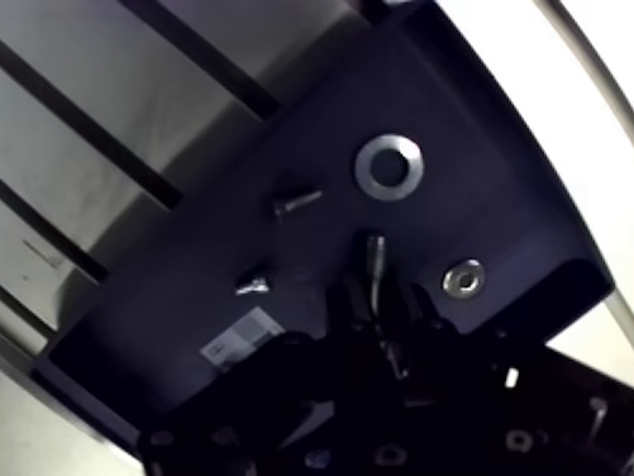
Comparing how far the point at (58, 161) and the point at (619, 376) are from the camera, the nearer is the point at (58, 161).
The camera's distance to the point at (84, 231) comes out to 18.1 centimetres.
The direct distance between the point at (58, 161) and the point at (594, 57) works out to 21.2 centimetres.
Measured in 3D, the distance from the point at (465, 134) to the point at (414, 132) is 1.8 centimetres.
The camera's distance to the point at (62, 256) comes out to 18.8 centimetres.
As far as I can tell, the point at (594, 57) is 15.6 centimetres from the camera.
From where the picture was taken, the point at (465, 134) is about 16.0 centimetres away.
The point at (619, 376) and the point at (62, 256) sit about 28.1 centimetres from each other.
